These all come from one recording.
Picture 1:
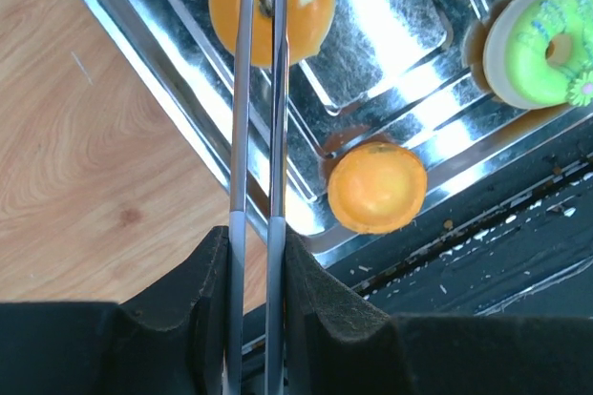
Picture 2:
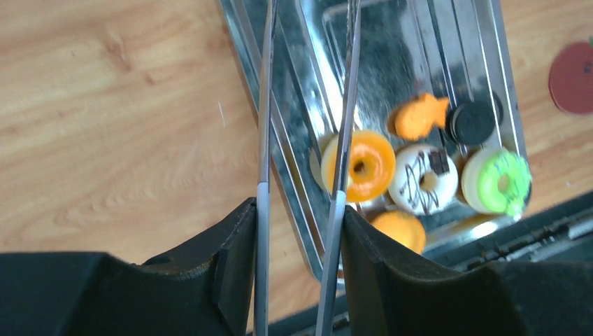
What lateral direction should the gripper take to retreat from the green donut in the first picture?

left

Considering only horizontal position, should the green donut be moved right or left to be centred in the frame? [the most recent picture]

left

